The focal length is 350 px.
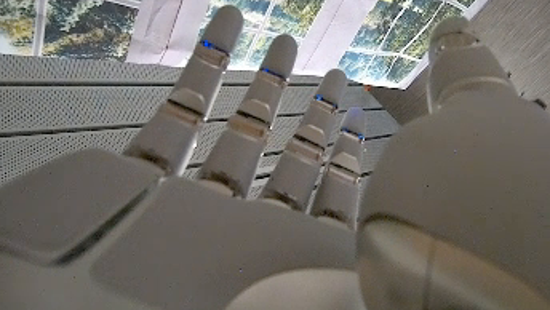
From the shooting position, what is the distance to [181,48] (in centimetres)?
65.0

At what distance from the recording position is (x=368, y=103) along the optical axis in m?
2.314

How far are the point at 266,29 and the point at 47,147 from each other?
956 millimetres

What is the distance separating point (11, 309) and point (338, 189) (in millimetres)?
99

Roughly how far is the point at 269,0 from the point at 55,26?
33.2cm

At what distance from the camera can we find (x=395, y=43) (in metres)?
0.932

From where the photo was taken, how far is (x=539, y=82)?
1.568 metres

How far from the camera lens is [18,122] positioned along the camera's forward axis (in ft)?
4.258

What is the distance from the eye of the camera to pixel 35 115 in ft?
4.368

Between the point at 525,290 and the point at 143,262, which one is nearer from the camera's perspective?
the point at 525,290

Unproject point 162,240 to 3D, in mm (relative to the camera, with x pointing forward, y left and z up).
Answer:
(64, 18, -13)

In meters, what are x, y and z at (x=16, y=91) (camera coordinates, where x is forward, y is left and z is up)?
(1.340, 0.861, 0.209)

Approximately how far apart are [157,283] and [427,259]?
4.1 cm

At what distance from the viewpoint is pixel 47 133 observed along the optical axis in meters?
1.318

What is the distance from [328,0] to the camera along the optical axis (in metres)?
0.704

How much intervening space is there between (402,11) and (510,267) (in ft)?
3.025

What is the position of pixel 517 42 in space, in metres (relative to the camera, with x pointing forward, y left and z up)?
(1.560, -1.199, 0.512)

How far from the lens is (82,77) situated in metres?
1.466

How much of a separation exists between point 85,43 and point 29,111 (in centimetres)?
90.5
